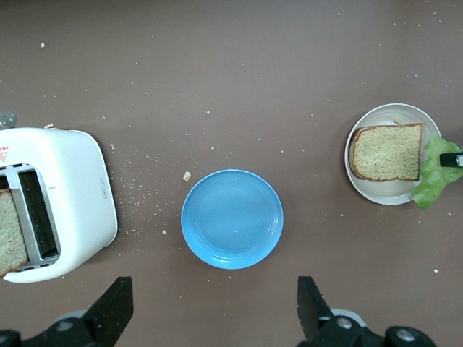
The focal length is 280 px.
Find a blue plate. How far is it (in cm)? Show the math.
Position in the image: (232, 211)
Opposite edges: (184, 203), (280, 235)
Size in the image = √((280 − 184)² + (235 − 203)²) = 101 px
True size ≈ 19.7 cm
Depth = focal length × true size ÷ size in the image = 280 × 19.7 ÷ 101 = 54.6 cm
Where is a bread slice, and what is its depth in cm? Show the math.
Position in the image: (383, 151)
Opposite edges: (349, 152), (419, 152)
Size in the image = 419 − 349 = 70 px
True size ≈ 14.0 cm
Depth = focal length × true size ÷ size in the image = 280 × 14.0 ÷ 70 = 56.0 cm
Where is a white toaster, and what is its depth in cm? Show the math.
Position in the image: (53, 169)
Opposite edges: (55, 128), (61, 275)
Size in the image = √((61 − 55)² + (275 − 128)²) = 147 px
True size ≈ 22.0 cm
Depth = focal length × true size ÷ size in the image = 280 × 22.0 ÷ 147 = 41.9 cm
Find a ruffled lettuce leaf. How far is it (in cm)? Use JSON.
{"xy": [436, 176], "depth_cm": 51.4}
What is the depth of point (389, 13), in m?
0.538
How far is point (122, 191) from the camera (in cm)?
55.1
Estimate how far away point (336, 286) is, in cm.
58.8
